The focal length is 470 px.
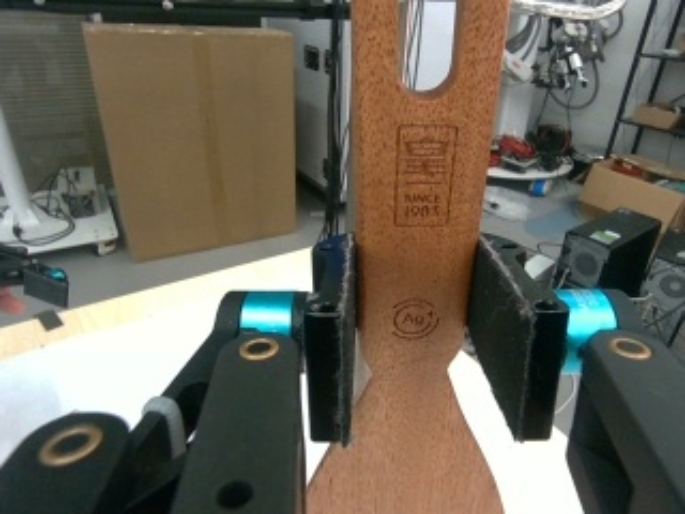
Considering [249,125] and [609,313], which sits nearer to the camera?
[609,313]

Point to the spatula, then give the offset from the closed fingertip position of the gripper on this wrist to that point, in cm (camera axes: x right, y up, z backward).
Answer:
(424, 247), offset (0.1, 0.8, 2.5)

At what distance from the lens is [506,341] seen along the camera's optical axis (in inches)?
3.00

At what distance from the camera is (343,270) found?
82 millimetres

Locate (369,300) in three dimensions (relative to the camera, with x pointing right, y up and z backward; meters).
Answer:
(0.005, -0.009, -0.093)

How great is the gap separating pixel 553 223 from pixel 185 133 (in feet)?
6.087

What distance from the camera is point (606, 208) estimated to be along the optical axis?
7.665 feet

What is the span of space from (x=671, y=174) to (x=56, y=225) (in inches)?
116.35

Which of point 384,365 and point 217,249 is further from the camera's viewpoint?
point 217,249

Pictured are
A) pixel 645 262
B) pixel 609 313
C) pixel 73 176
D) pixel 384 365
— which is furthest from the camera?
pixel 73 176

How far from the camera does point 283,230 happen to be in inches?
90.36

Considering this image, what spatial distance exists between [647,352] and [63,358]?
631mm

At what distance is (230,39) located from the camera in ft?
5.942

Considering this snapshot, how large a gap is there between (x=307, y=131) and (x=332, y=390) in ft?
8.384

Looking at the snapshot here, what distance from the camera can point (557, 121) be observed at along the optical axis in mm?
3167

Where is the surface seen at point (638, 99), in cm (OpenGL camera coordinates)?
(178.5, 94.8, -269.6)

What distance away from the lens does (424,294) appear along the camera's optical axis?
9.0 cm

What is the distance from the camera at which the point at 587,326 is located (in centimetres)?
7.5
